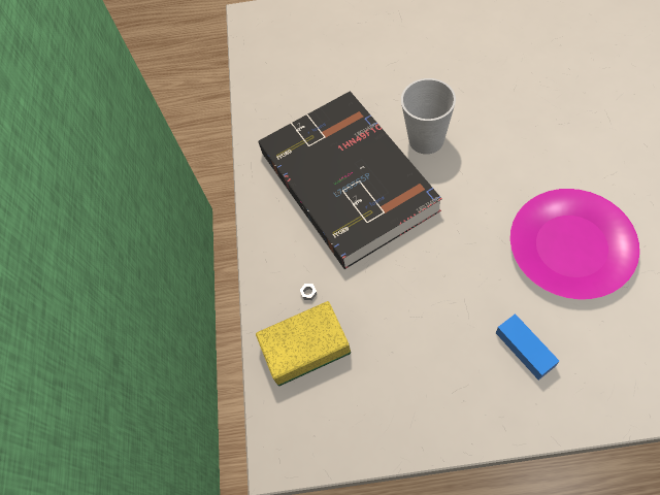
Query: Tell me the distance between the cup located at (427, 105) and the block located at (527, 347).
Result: 37.9 cm
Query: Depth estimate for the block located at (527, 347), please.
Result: 76.8 cm
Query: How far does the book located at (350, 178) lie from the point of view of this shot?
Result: 89.7 cm
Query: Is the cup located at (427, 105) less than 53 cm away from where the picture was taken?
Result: no
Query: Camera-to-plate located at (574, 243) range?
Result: 84.5 cm
